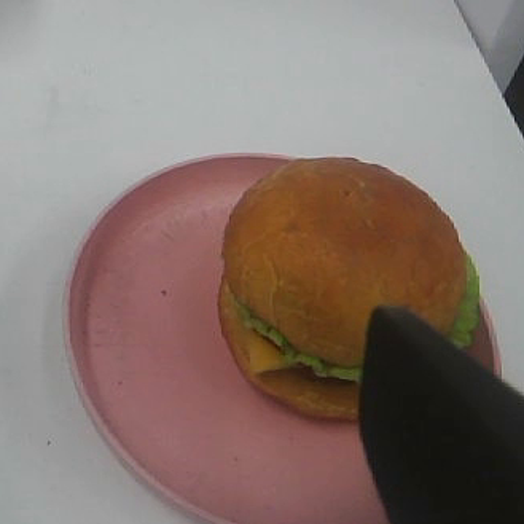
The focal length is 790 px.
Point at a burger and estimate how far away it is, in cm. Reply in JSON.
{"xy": [343, 258], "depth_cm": 30.0}
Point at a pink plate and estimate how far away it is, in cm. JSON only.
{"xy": [148, 340], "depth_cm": 38.7}
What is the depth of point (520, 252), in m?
0.45
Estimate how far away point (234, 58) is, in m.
0.55
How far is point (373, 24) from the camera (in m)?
0.58
